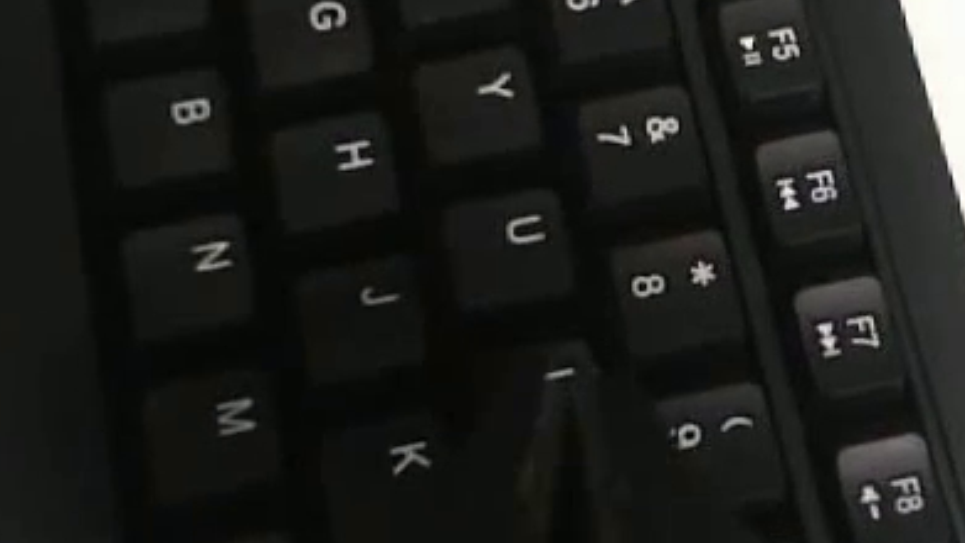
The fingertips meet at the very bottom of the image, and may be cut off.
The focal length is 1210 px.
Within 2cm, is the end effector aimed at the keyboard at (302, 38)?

no

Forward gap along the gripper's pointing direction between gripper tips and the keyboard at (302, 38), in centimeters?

about 5cm

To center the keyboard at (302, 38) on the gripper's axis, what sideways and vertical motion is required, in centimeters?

left by 3cm / up by 4cm

